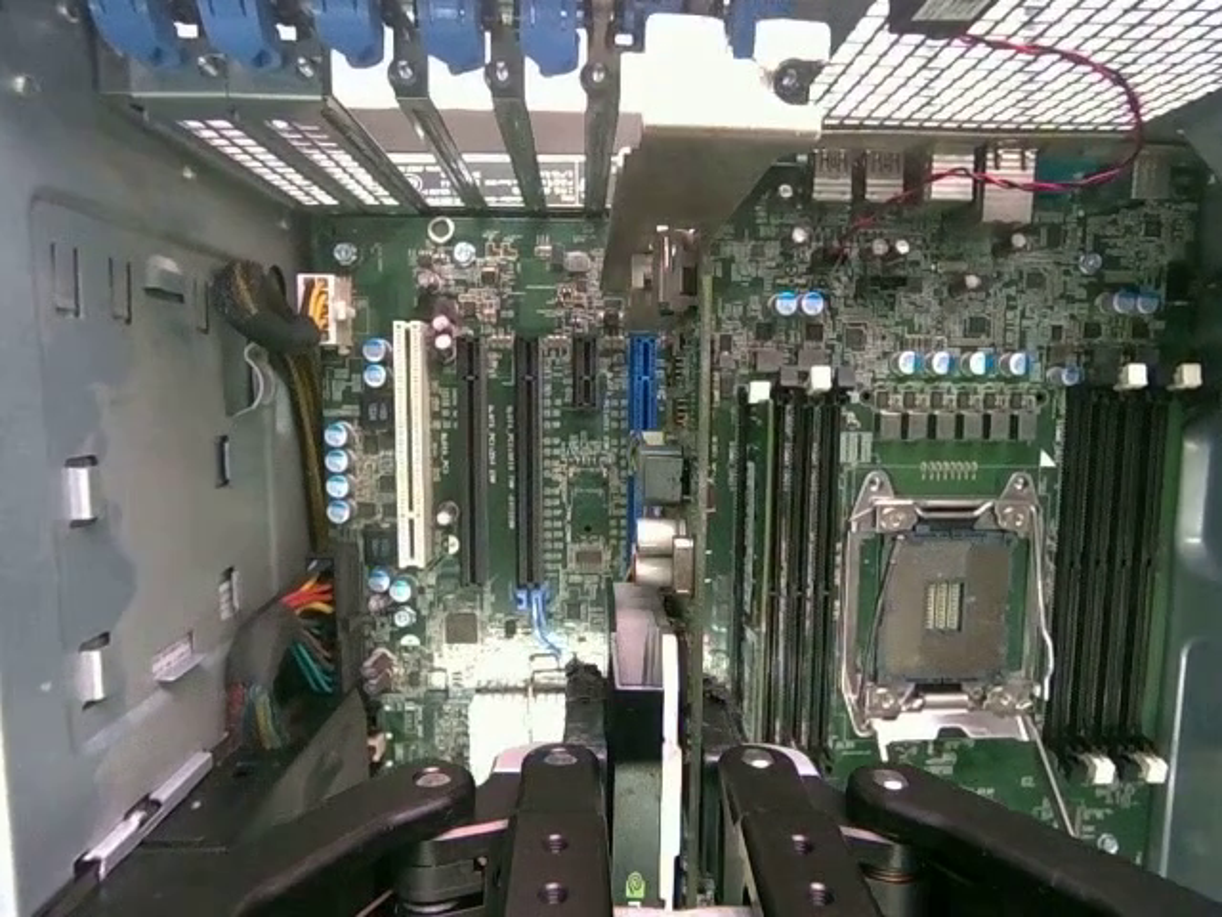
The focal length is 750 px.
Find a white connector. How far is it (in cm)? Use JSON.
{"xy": [409, 461], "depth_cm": 26.2}
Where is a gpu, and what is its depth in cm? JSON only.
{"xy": [642, 690], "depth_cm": 12.2}
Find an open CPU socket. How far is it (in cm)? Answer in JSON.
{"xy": [948, 610], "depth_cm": 28.5}
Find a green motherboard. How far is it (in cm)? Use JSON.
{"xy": [575, 507], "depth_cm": 27.8}
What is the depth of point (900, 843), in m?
0.09
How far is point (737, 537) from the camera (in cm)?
28.0
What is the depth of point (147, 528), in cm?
17.7
